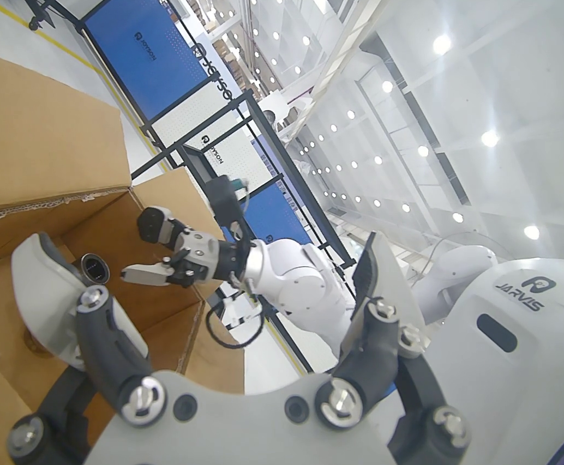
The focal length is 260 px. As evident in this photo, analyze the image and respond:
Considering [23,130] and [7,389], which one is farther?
[23,130]

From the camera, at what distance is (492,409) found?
12.75 inches

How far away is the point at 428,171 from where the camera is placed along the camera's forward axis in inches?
240.69

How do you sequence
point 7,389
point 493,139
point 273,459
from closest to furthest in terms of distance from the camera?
point 273,459 → point 7,389 → point 493,139

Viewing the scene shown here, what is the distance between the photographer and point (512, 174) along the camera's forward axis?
4.707 meters

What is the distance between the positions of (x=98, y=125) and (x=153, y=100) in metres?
3.103

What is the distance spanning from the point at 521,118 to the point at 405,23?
7.960 ft

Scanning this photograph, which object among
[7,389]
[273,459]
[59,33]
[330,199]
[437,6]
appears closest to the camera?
[273,459]

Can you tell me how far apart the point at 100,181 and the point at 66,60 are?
2.766 m

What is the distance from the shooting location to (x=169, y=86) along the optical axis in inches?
108.34

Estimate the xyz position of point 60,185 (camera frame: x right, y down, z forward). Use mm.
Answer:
(-222, -47, 229)

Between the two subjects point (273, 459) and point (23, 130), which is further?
point (23, 130)

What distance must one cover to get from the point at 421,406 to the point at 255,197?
10.036 feet

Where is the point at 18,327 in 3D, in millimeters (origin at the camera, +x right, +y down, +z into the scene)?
(-314, 117, 261)

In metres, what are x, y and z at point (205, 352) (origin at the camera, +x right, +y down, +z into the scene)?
(-0.105, 0.167, 0.352)

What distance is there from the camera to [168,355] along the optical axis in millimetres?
325

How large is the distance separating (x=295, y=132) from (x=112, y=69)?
4.775 metres

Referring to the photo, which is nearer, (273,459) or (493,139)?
(273,459)

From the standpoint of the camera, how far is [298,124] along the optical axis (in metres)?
6.663

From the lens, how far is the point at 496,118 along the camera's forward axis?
4417mm

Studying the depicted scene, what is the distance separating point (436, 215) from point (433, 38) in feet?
12.012

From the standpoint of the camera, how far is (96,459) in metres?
0.045

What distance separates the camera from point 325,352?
3505 mm
